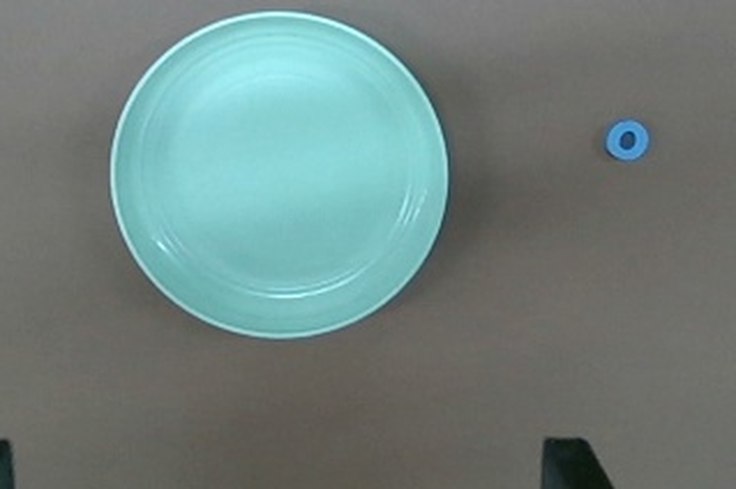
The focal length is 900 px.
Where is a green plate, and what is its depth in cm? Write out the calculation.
Pixel: (280, 155)
Opposite edges: (111, 175), (446, 175)
Size in pixels = 446 - 111 = 335 px
True size ≈ 19.7 cm
Distance = focal length * true size / size in pixels = 900 * 19.7 / 335 = 52.9 cm
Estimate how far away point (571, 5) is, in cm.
53.4
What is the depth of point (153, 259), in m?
0.537
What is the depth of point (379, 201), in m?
0.546
